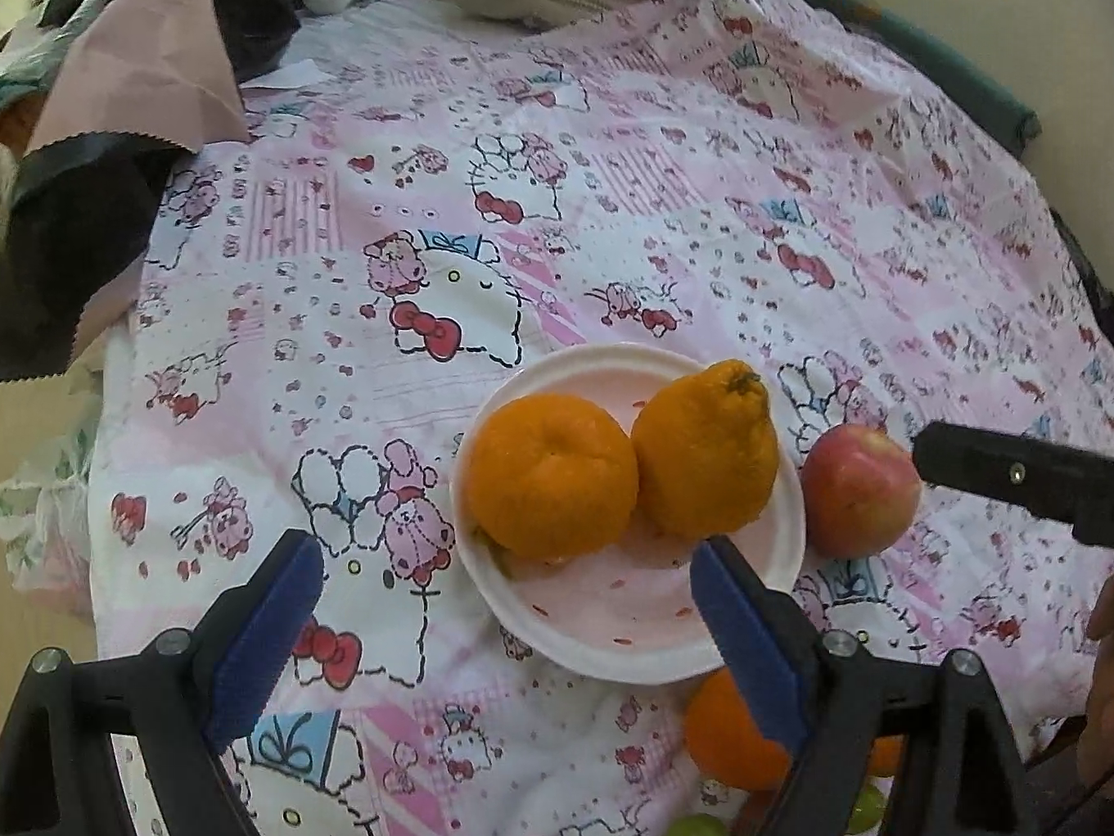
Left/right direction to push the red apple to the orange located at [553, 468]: left.
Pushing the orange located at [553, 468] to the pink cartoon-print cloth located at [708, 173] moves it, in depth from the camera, farther
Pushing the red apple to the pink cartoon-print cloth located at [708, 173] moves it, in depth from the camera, farther
